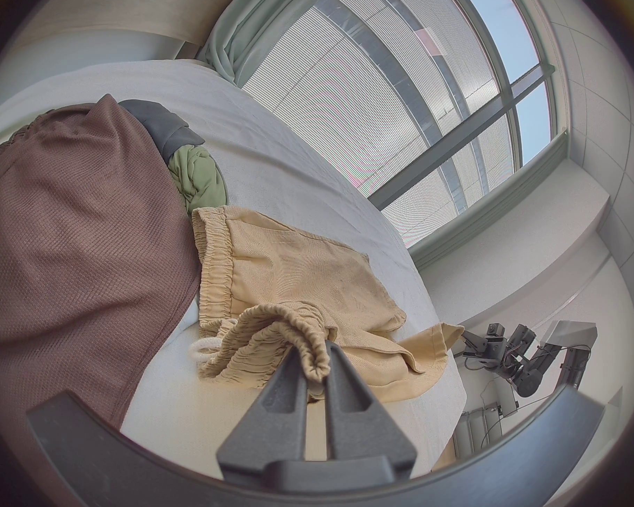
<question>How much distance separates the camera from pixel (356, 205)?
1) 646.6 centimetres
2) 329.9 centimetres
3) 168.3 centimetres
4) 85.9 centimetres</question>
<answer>4) 85.9 centimetres</answer>
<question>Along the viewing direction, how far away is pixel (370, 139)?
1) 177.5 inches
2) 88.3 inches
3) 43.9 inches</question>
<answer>3) 43.9 inches</answer>
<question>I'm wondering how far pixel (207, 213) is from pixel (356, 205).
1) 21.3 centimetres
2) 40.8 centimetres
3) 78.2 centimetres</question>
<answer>3) 78.2 centimetres</answer>
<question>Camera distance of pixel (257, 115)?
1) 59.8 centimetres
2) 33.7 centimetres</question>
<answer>1) 59.8 centimetres</answer>
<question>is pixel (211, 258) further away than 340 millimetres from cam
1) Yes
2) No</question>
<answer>2) No</answer>
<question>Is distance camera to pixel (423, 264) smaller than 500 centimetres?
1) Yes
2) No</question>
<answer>1) Yes</answer>
